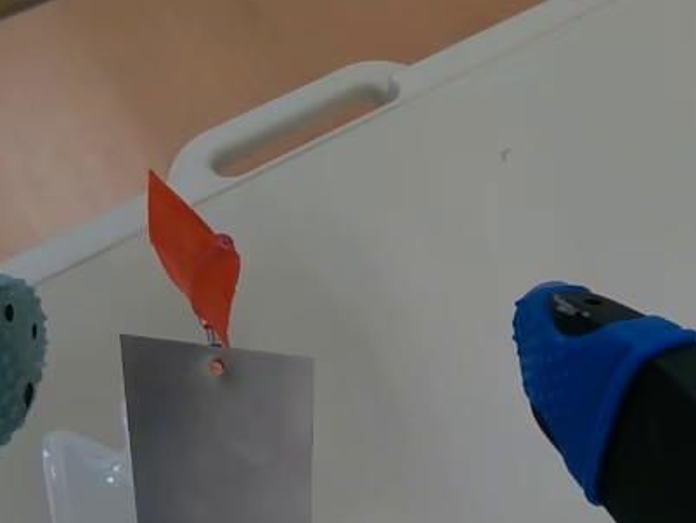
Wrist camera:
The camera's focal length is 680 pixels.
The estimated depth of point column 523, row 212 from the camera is 31.5 cm.
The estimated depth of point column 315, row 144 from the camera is 33.3 cm.
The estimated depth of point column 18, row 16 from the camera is 71.6 cm.
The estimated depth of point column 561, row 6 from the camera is 38.0 cm.
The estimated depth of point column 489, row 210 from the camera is 31.5 cm.
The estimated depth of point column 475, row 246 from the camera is 30.6 cm.
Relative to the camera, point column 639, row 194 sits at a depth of 31.8 cm.
